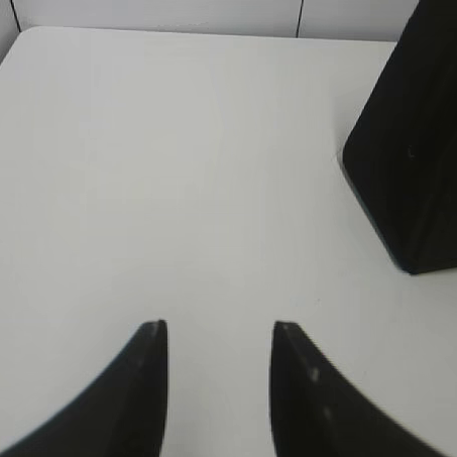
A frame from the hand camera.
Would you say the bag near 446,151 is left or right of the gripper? Right, as far as I can tell.
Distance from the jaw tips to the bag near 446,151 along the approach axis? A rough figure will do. About 10 inches along the axis.
